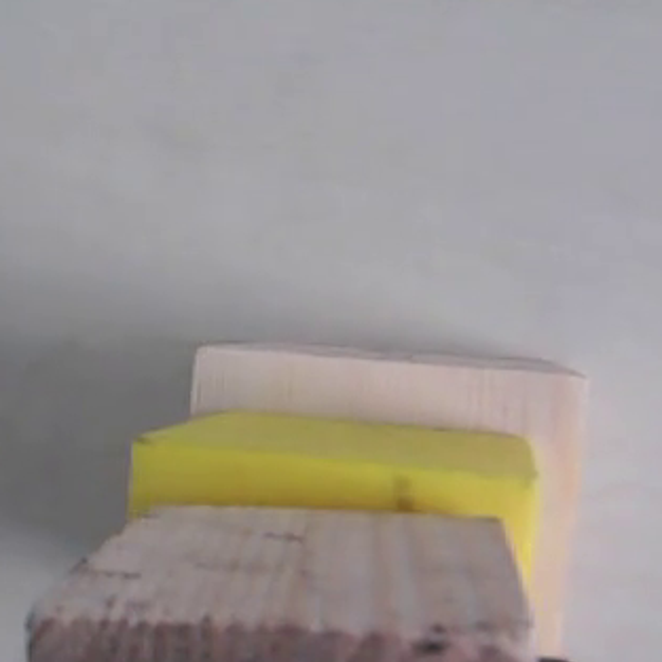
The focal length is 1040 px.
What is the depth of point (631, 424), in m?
0.277
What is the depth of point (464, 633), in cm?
10.1
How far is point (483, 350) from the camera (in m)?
0.283
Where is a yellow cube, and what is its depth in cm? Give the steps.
Pixel: (231, 460)
Endpoints: (133, 445), (538, 510)
Size in the image = √((538 − 133)² + (510 − 445)²) = 410 px
True size ≈ 6.0 cm
Depth = focal length × true size / size in the image = 1040 × 6.0 / 410 = 15.2 cm
